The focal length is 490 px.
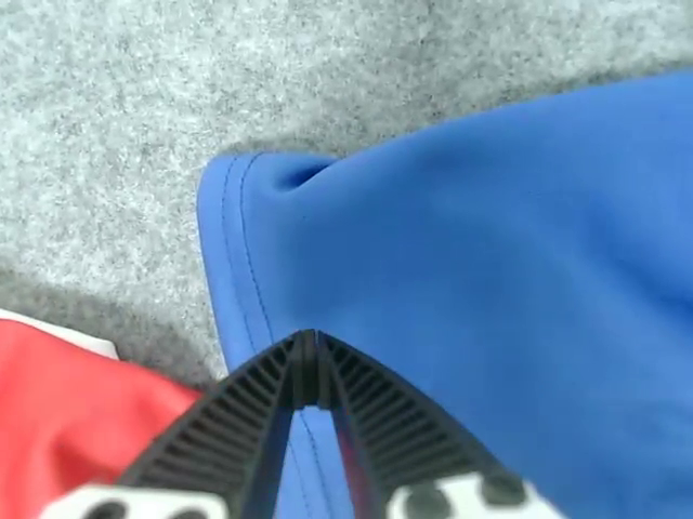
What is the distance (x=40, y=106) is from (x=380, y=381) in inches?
5.60

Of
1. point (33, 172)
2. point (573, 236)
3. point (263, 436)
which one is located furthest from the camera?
point (33, 172)

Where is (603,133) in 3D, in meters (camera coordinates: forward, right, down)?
(0.140, 0.074, -0.036)

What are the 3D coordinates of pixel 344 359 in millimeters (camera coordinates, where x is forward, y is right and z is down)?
(111, 0, 23)

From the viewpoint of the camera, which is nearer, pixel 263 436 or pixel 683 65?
pixel 263 436

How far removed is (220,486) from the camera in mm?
80

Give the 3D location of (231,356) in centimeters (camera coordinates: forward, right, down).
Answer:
(14.3, -3.3, 2.8)

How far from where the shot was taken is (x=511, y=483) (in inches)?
2.94

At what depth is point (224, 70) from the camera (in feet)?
0.512

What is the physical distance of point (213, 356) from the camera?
16.2cm

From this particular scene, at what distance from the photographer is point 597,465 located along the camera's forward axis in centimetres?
14.3

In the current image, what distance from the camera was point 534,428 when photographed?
0.471 ft

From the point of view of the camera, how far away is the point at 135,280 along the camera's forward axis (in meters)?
0.161

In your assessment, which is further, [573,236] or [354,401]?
[573,236]

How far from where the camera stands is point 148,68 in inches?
6.18

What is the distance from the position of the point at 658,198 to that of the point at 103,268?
0.567ft

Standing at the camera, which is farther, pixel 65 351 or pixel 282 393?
pixel 65 351

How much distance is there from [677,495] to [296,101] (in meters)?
0.165

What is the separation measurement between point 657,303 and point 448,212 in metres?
0.065

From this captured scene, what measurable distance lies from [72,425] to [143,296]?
1.72 inches

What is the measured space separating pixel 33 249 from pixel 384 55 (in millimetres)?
131

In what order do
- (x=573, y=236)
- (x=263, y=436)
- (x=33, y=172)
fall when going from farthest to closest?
(x=33, y=172) → (x=573, y=236) → (x=263, y=436)

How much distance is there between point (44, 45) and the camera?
0.158 metres
